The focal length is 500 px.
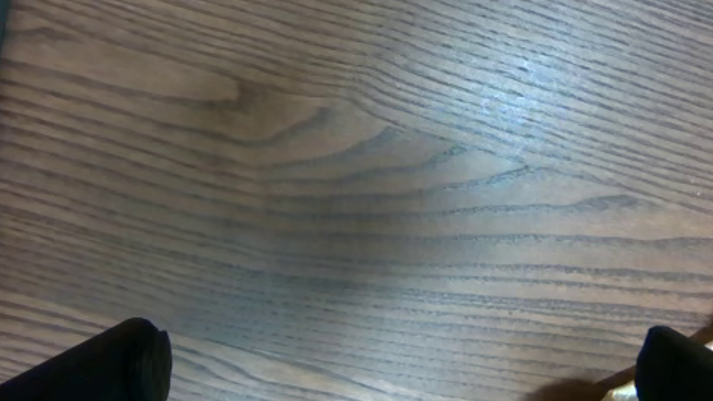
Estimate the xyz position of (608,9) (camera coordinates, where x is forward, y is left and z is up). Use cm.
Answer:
(20.1, -10.9, 8.3)

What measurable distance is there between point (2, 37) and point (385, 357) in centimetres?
21.9

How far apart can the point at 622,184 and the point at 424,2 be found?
0.122 meters

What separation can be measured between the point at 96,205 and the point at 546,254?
0.676 feet

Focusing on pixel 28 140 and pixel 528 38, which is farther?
pixel 28 140

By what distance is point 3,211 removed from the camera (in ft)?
0.767

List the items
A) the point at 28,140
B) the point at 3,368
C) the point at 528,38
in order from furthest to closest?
the point at 3,368, the point at 28,140, the point at 528,38

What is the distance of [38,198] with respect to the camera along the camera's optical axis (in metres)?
0.232

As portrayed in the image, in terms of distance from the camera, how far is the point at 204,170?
0.225m

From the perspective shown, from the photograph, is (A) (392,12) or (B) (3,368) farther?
(B) (3,368)

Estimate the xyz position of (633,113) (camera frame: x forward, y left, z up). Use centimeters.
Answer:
(21.0, -12.4, 3.9)

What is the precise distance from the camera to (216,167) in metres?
0.225

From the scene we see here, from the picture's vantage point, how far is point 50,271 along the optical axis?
0.783 feet

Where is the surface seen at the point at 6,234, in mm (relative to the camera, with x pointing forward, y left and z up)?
(236, 157, -15)

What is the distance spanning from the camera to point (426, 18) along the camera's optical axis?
0.206m

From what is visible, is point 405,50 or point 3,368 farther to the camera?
point 3,368

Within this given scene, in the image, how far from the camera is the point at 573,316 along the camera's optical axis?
0.760ft

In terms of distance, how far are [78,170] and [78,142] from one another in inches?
0.51

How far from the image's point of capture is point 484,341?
237 mm

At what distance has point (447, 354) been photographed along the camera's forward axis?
0.239 meters

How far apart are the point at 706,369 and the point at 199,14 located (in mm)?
211

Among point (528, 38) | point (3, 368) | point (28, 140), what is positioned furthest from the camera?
point (3, 368)

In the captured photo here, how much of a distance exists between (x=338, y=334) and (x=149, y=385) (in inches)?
5.74
